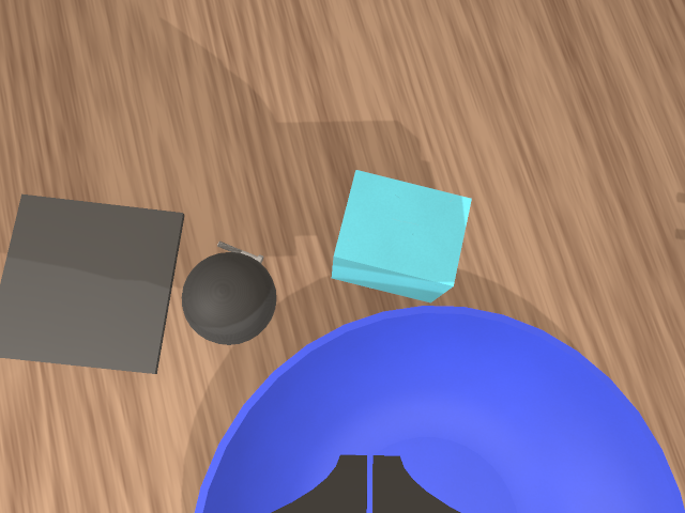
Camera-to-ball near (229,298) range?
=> approximately 0.233 m
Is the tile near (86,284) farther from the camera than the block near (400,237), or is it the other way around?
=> the tile
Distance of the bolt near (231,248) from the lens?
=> approximately 0.274 m
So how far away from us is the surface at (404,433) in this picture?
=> approximately 0.259 m
